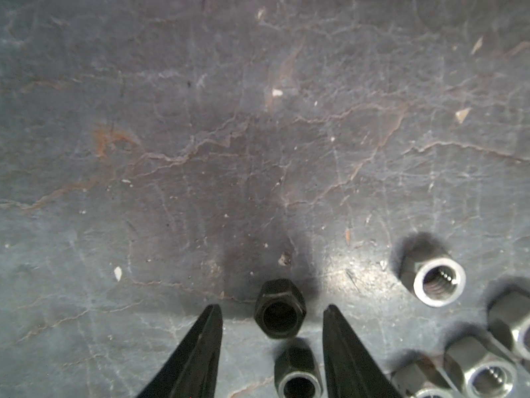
Q1. If the silver nut at (529, 326) and the black nut at (279, 310) were packed into a tray keeping their left-to-right order from the photo, which end would the silver nut at (529, 326) go in, right or left?
A1. Right

Q2. Numbering the items starting from the image's left edge, which gets number 1, the black nut at (279, 310) or the silver nut at (529, 326)?
A2. The black nut

